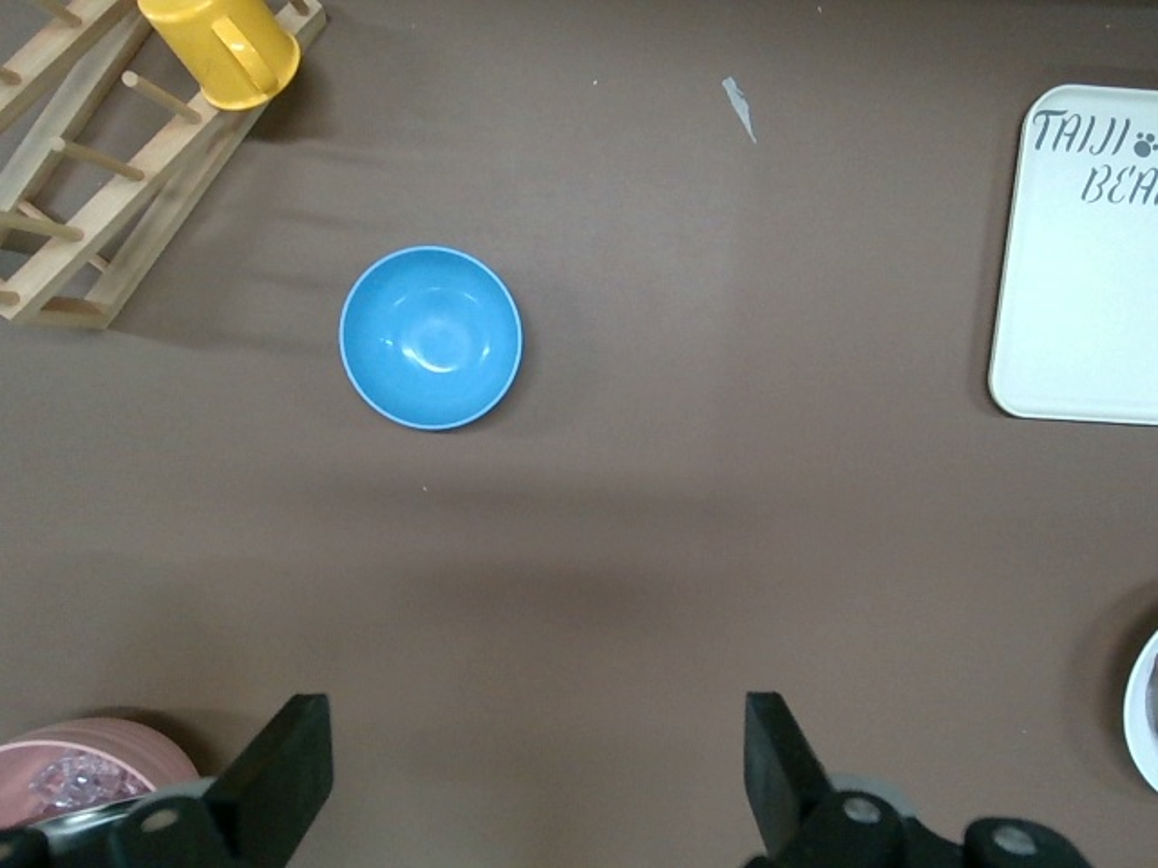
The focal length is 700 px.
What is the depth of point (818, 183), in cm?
56.4
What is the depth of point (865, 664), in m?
0.620
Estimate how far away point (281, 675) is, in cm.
60.6
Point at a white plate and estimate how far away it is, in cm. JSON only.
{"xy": [1075, 344], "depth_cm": 58.6}
